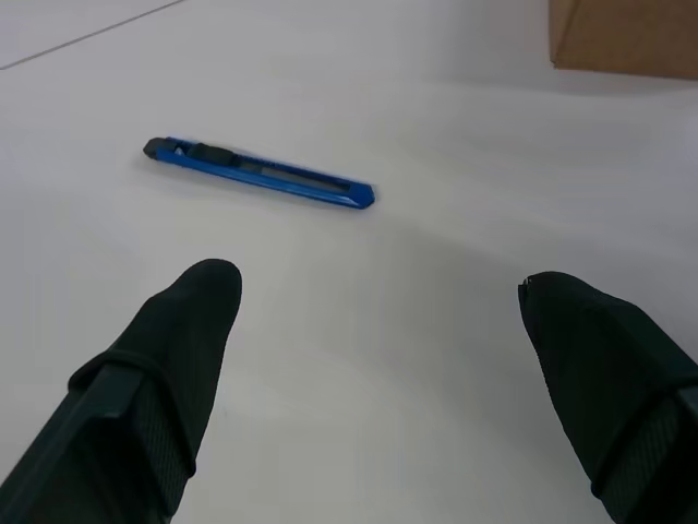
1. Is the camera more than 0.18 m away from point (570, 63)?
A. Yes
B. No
A
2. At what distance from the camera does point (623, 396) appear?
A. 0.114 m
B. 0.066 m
B
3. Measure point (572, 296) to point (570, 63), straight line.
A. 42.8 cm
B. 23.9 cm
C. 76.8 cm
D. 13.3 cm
B
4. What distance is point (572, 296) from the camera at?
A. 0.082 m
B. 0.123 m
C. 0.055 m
A
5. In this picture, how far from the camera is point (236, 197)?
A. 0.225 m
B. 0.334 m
A
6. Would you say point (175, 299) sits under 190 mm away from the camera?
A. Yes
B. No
A
